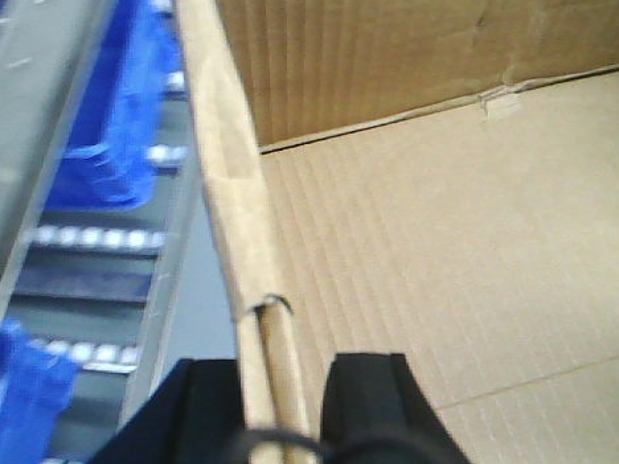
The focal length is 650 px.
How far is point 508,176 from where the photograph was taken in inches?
13.44

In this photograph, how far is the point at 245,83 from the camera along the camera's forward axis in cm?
29.8

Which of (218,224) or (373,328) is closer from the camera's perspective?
(218,224)

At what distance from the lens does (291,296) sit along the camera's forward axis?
0.31 meters

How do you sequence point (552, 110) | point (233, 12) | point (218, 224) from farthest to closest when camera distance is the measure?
point (552, 110)
point (233, 12)
point (218, 224)

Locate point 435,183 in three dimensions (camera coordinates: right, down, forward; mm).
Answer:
(65, -25, 338)

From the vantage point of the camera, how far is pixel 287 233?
0.32 meters

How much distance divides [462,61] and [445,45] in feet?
0.07

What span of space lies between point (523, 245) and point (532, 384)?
67 millimetres

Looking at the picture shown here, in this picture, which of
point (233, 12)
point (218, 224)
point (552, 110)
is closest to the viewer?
point (218, 224)

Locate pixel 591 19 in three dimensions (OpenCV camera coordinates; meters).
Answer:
(0.141, -0.107, 0.332)

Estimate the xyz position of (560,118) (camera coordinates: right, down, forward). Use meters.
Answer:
(0.134, -0.061, 0.358)

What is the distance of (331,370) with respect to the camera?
0.11 m

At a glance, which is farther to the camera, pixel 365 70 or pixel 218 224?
pixel 365 70

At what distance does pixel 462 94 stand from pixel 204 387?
29.5 centimetres

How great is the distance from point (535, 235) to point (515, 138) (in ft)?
0.19

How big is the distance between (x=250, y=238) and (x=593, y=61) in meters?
0.33

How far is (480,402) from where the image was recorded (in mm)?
291

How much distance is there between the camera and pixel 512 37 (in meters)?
0.33

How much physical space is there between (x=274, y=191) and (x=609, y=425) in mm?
183

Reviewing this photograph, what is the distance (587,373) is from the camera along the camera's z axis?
0.981 feet

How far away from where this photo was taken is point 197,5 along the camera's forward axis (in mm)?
124

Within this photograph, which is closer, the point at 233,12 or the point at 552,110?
the point at 233,12
